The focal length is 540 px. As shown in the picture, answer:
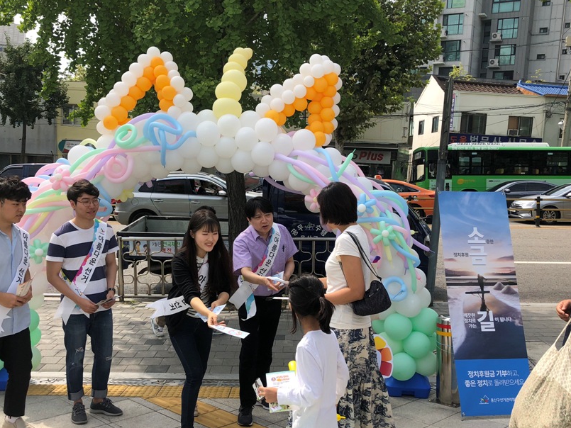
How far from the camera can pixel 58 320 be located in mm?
6966

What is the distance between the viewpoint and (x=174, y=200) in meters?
13.5

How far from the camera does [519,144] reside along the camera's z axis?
907 inches

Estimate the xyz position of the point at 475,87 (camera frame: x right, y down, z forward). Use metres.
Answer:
(11.40, -7.58, 32.70)

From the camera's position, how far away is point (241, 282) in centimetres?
403

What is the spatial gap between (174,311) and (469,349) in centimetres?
234

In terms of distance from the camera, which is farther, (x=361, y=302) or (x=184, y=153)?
(x=184, y=153)

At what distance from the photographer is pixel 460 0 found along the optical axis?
46.2 meters

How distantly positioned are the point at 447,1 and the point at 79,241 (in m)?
48.8

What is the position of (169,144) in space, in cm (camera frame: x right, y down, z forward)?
(-98, -59, 462)

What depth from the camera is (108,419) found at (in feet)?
13.5

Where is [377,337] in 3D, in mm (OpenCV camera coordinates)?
(755, 1021, 4426)

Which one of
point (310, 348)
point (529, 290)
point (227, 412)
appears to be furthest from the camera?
point (529, 290)

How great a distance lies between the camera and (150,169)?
4.78 m

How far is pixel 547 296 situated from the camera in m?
8.96

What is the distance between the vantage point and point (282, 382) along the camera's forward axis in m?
2.70

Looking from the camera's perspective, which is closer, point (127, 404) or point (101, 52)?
point (127, 404)

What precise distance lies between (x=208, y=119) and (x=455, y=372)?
2969mm

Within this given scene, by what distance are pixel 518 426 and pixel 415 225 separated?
18.9 feet

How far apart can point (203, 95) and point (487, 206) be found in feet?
11.1

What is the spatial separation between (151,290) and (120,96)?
428cm

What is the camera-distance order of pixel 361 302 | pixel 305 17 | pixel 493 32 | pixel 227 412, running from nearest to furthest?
pixel 361 302
pixel 227 412
pixel 305 17
pixel 493 32

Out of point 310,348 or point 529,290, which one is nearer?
point 310,348
